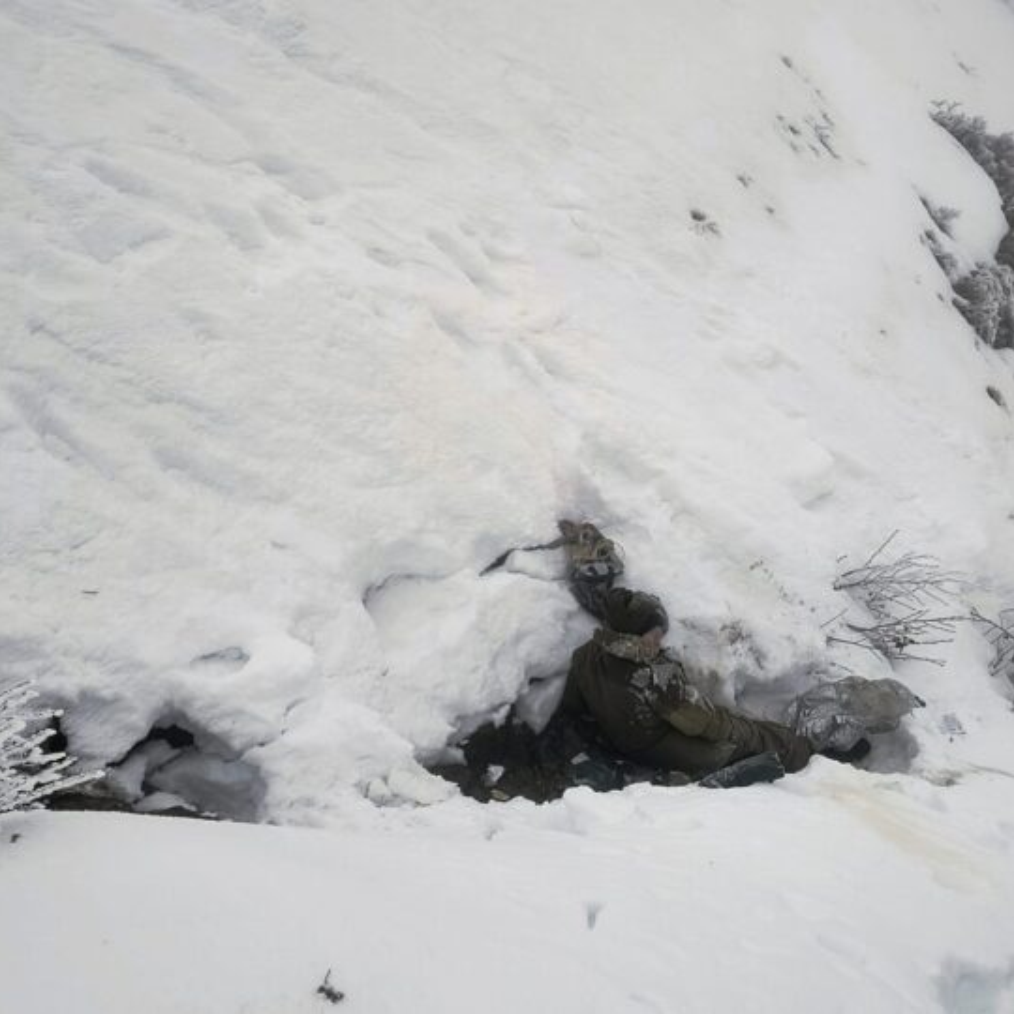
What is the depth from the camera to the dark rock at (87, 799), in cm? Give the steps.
Edges: (44, 804), (131, 806)
True size parallel to the image plane ~ 28.2 cm
Size in pixels = sqrt((131 - 44)**2 + (806 - 804)**2) = 87 px
Focal length ~ 790 px
Distance from the camera = focal length * true size / size in pixels = 790 * 28.2 / 87 = 256.1 cm
